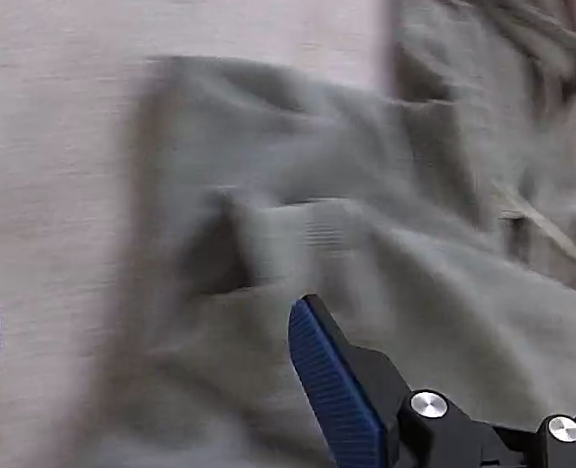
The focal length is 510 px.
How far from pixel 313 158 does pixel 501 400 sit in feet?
0.575

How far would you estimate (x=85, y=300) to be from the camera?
176 mm

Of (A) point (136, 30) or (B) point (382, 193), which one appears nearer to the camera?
(A) point (136, 30)

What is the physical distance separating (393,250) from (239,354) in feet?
0.300

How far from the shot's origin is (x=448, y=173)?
284 mm

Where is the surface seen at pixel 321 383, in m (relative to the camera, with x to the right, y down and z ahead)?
(0.008, 0.030, 0.103)

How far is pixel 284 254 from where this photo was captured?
21.6 centimetres

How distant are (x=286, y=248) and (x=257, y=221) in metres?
0.017

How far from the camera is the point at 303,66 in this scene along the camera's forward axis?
0.247m

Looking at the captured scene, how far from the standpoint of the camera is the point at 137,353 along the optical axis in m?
0.183

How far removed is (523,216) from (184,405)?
24.6 cm

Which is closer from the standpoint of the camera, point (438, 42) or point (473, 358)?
point (473, 358)

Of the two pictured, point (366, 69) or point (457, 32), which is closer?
point (366, 69)

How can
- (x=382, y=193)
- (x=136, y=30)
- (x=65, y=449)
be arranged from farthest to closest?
(x=382, y=193) > (x=136, y=30) > (x=65, y=449)

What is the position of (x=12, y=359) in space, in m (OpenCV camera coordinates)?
(-0.093, 0.047, 0.159)

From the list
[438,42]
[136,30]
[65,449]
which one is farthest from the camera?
[438,42]

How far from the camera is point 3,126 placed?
170mm

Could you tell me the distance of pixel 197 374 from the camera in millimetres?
192

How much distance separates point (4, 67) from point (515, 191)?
0.303 m

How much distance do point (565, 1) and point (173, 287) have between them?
1.705ft

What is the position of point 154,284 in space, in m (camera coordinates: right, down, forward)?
(-0.050, 0.019, 0.191)

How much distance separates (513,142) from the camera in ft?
1.078

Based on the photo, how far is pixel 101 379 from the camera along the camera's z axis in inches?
6.85
